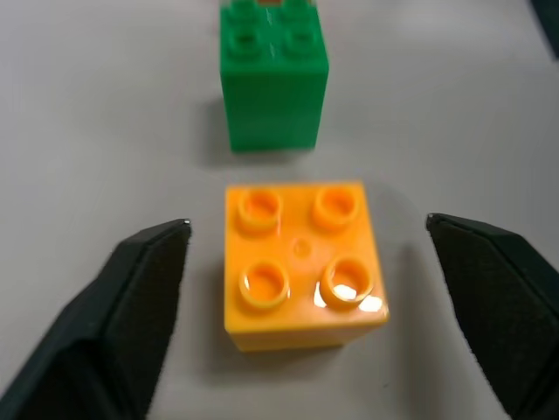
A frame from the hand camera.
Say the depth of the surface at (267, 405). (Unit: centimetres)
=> 9.0 cm
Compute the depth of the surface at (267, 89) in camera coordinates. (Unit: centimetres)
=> 10.4 cm
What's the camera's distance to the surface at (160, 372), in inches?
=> 3.0 in
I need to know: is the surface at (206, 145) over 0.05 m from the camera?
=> yes
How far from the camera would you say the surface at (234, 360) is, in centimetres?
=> 9.4 cm
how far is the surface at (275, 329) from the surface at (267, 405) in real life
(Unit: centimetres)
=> 2.9 cm
